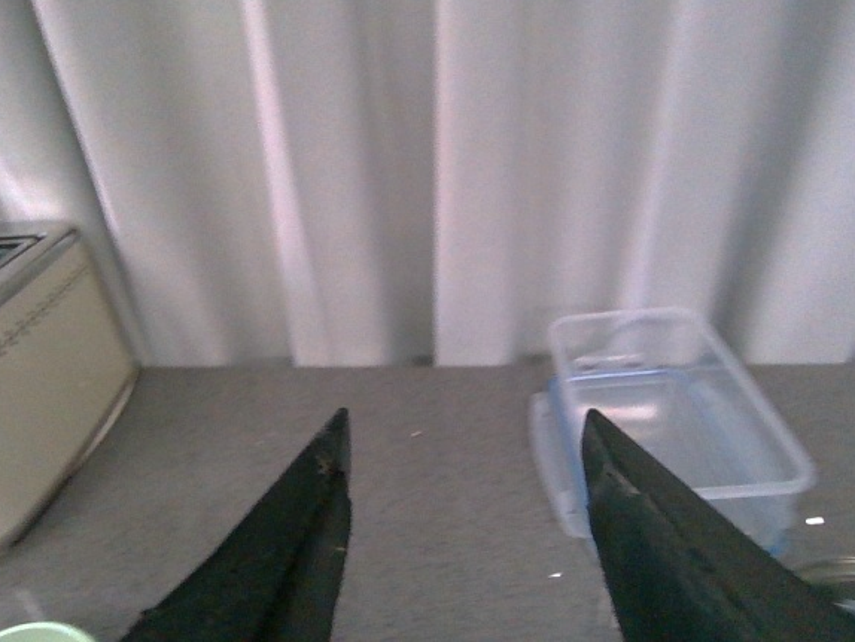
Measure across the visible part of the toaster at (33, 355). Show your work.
Real span ~ 24.3 cm
Endpoints: (33, 224), (33, 520)
Span in pixels = 520 - 224 = 296 px
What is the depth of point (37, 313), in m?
0.448
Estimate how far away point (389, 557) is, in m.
0.408
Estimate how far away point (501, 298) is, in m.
0.543
